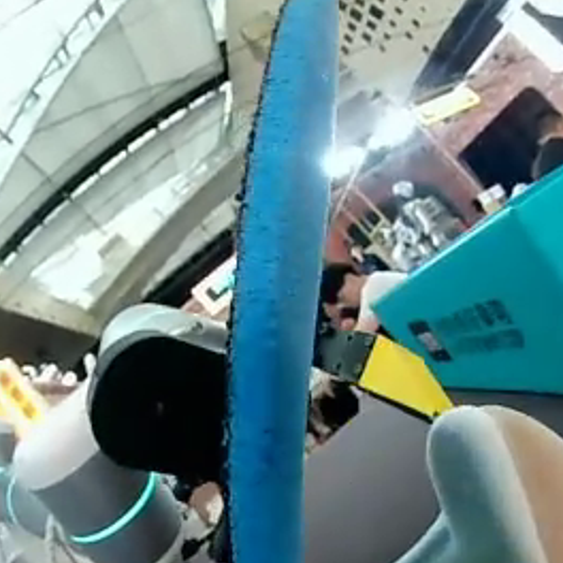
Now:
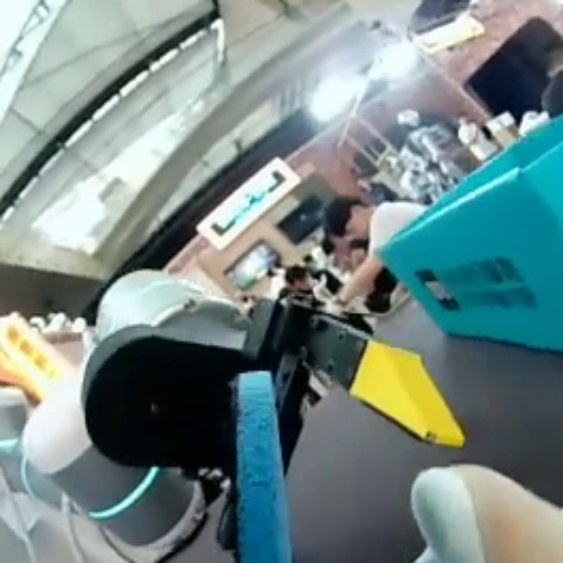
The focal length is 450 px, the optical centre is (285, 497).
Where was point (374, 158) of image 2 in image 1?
[367, 230]
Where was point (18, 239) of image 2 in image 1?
[17, 286]
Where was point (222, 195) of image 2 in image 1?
[219, 259]
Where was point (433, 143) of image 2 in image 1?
[426, 216]
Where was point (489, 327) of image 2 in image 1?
[478, 375]
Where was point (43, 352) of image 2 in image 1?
[32, 402]
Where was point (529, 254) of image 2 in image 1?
[519, 293]
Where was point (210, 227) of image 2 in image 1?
[204, 291]
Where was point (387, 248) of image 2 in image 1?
[381, 301]
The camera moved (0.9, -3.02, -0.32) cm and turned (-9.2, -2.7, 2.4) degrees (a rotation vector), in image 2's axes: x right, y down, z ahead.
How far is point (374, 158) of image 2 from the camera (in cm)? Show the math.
In image 1: (367, 230)
Lens distortion: too large to triangulate
Depth by eye ≈ 513.4 cm
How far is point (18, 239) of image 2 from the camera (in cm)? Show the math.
In image 1: (17, 286)
Lens distortion: too large to triangulate
Depth by eye ≈ 445.8 cm
